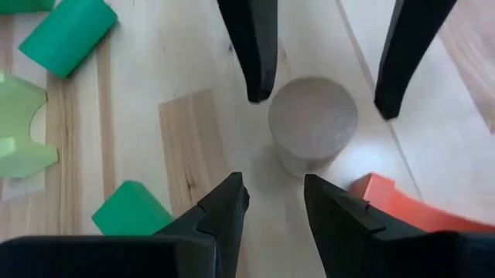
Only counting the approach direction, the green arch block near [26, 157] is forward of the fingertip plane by 4.1 cm.
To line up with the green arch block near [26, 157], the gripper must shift left.
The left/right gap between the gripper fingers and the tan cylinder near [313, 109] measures 1.1 cm to the right.
